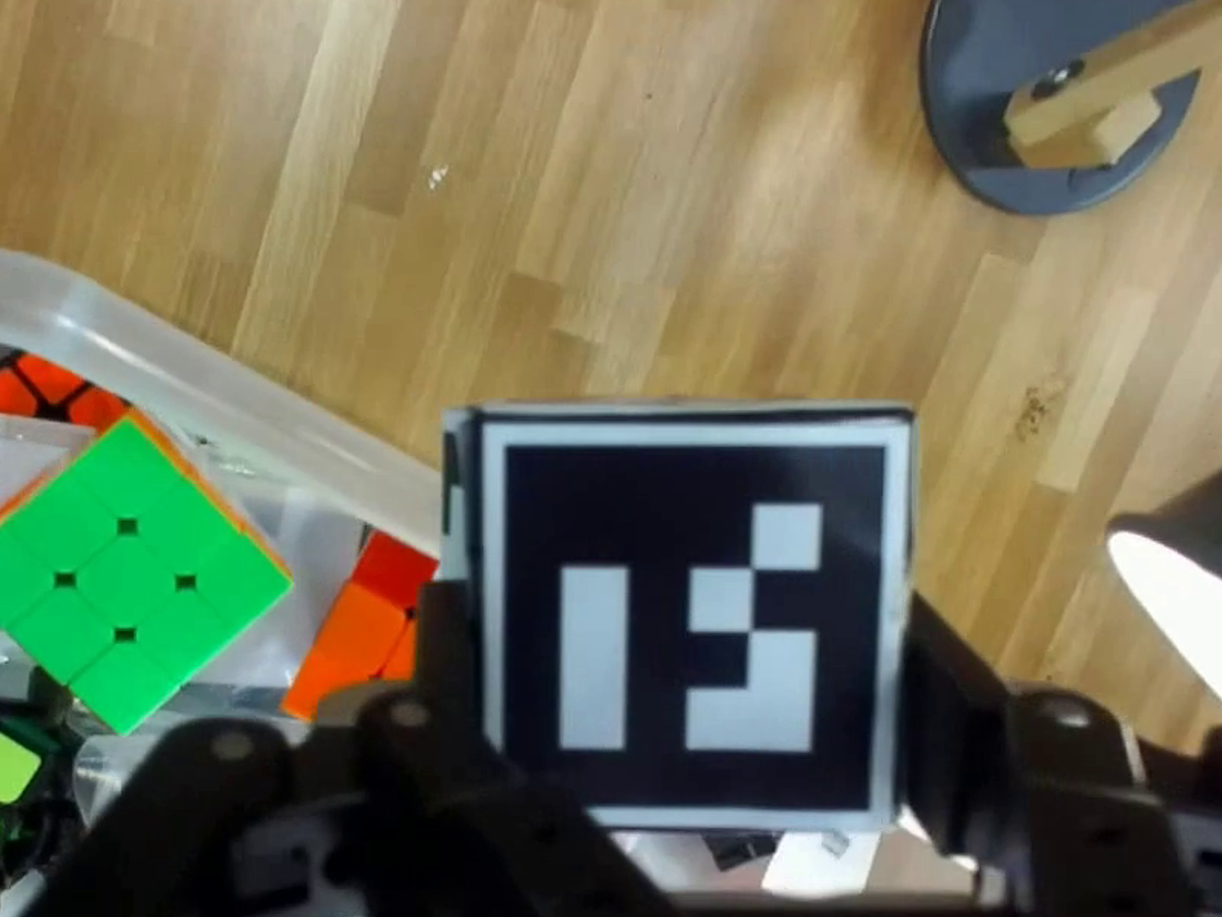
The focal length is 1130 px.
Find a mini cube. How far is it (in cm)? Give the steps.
Pixel: (120, 572)
Opposite edges: (32, 657), (211, 489)
Size in pixels = sqrt((211 - 32)**2 + (657 - 489)**2) = 245 px
True size ~ 5.7 cm
Depth = focal length * true size / size in pixels = 1130 * 5.7 / 245 = 26.3 cm
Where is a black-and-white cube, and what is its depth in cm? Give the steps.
Pixel: (686, 529)
Opposite edges: (478, 616), (904, 616)
Size in pixels = 904 - 478 = 426 px
True size ~ 5.5 cm
Depth = focal length * true size / size in pixels = 1130 * 5.5 / 426 = 14.6 cm
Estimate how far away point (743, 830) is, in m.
0.149
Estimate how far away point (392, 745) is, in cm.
11.7
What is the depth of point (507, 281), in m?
0.509
